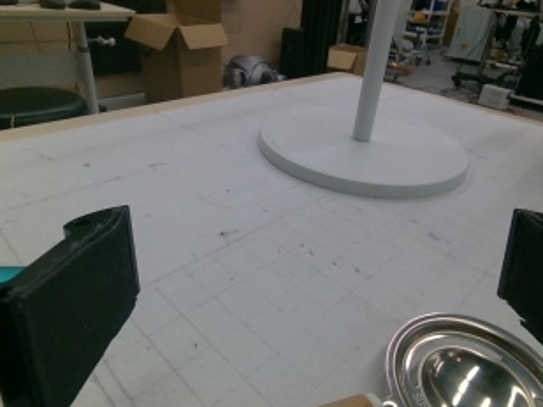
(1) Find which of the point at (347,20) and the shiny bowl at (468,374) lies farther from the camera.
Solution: point at (347,20)
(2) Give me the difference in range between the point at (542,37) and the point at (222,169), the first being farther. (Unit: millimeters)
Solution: 2868
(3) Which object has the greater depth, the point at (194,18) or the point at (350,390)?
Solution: point at (194,18)
